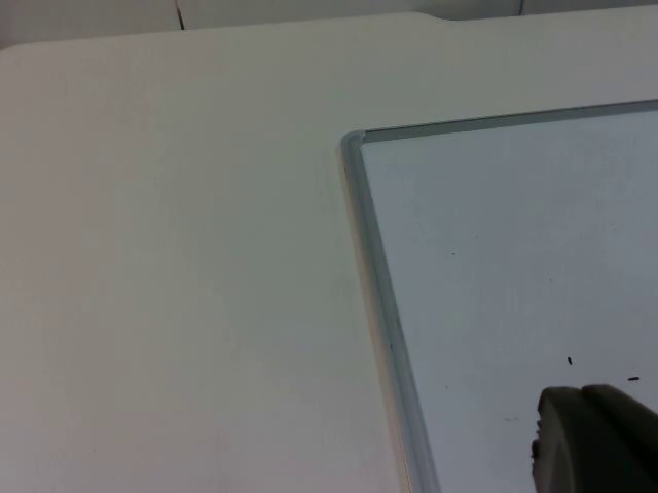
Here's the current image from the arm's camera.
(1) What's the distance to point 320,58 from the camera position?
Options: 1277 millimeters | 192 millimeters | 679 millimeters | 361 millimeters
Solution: 679 millimeters
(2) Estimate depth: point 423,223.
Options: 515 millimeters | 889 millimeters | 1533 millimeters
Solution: 515 millimeters
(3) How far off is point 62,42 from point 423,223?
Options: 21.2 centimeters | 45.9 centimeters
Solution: 45.9 centimeters
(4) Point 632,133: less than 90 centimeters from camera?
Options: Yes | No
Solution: Yes
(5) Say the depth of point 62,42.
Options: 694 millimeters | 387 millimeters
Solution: 694 millimeters
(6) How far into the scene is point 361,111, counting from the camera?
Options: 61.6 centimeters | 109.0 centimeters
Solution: 61.6 centimeters
